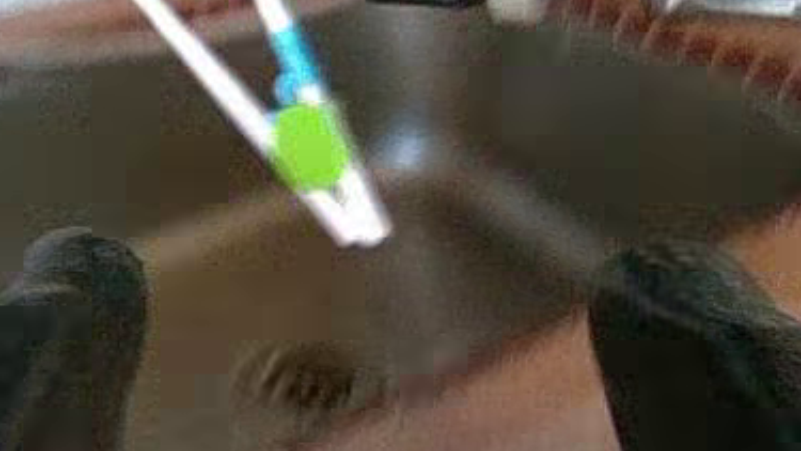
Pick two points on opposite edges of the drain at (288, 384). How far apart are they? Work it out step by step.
True size ≈ 8.2 cm
Edges: (236, 384), (385, 384)
Size in the image = 385 − 236 = 149 px
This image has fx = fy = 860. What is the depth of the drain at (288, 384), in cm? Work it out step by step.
Distance from the camera = focal length × true size ÷ size in the image = 860 × 8.2 ÷ 149 = 47.3 cm
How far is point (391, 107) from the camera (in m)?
0.582
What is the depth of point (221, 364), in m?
0.488
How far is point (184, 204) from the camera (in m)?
0.545
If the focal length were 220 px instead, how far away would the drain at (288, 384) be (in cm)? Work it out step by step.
Distance from the camera = focal length × true size ÷ size in the image = 220 × 8.2 ÷ 149 = 12.1 cm
